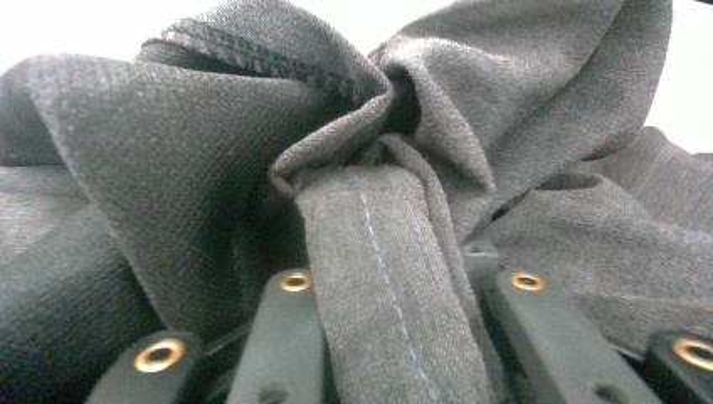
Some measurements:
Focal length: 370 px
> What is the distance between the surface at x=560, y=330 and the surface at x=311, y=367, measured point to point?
1.7 in.
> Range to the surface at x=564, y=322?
2.6 in.
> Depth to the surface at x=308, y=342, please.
2.4 in.
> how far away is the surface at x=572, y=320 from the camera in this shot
2.6 in.
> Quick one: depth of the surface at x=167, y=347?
2.4 in.
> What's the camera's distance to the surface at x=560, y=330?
2.5 in.
